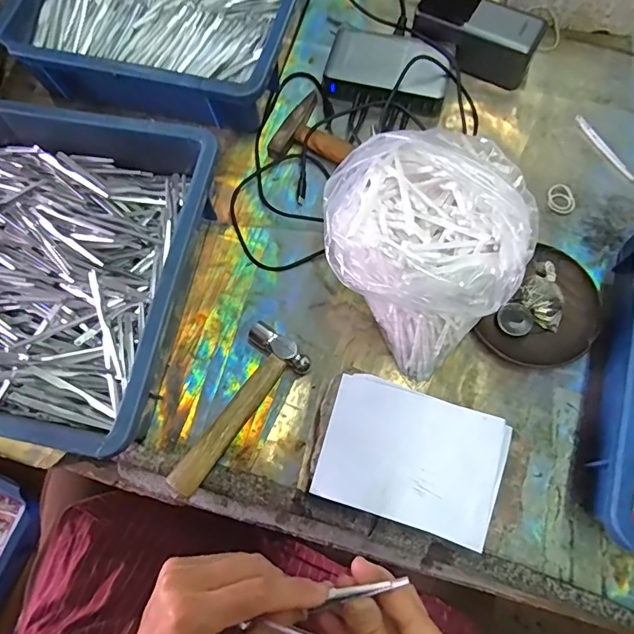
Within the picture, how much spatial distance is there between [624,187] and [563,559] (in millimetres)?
353

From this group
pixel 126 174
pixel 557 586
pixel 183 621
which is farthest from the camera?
pixel 126 174

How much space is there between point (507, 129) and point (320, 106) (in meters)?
0.198

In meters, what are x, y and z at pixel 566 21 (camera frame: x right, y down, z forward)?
(0.276, -0.327, 0.536)

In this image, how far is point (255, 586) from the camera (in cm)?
26.6

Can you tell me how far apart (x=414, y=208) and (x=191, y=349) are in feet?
0.774

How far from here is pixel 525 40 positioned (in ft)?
1.598

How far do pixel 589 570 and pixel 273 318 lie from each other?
1.081ft

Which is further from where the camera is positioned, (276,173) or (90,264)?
(276,173)

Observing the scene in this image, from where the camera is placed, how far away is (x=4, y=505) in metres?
0.612

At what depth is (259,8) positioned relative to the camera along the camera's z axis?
0.545 meters

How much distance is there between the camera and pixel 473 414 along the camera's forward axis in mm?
375

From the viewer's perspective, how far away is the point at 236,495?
1.296 ft

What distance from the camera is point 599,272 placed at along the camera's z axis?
450mm

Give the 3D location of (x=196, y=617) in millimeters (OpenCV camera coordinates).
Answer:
(-63, 157, 252)

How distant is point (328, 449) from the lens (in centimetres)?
37.1

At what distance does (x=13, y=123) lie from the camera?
46.3cm

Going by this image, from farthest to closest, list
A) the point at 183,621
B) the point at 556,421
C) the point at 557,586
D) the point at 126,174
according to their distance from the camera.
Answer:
1. the point at 126,174
2. the point at 556,421
3. the point at 557,586
4. the point at 183,621

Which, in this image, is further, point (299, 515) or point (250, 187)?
point (250, 187)

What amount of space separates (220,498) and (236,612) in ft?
0.489

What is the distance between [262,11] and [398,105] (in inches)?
7.79

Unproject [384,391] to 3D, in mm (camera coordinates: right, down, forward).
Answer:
(53, 59, 380)
